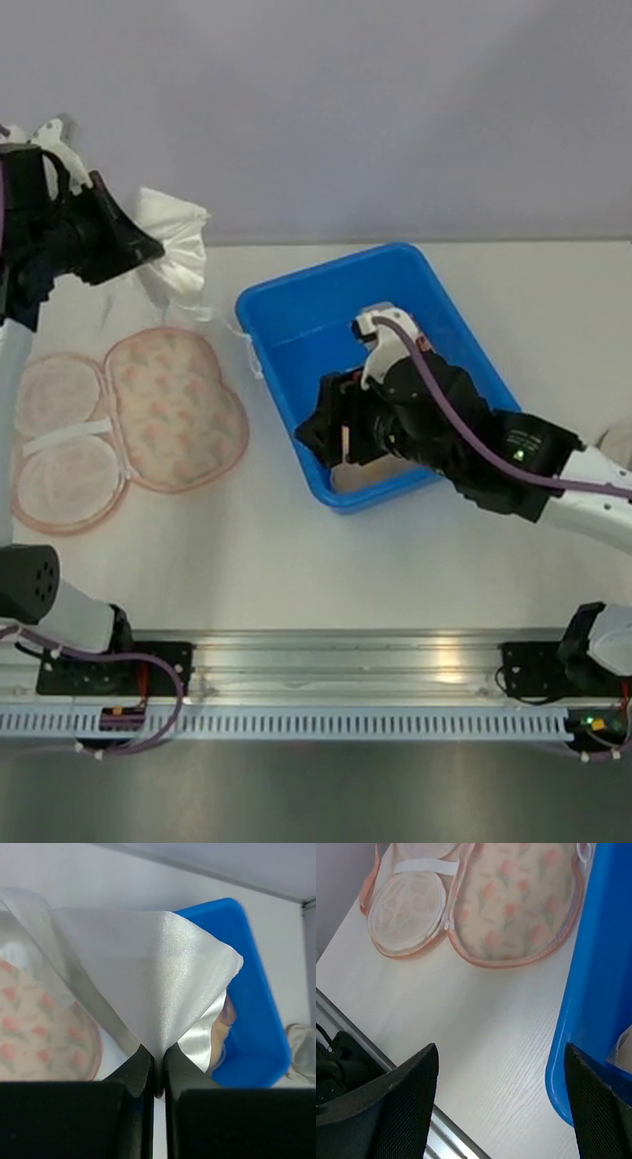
Please report the distance between the lens and the surface at 391,1135. No need to be exact.
=> 9 centimetres.
If I'm looking through this camera, how far away is the blue bin near 611,933? No need to be exact.
=> 31 centimetres.
Guess how far the surface at 386,1025 is from the lens. No need to be exact.
=> 53 centimetres.
With the surface at 562,1017 as zero, what's the depth of the surface at 328,997? No need to be exact.
=> 34 centimetres.
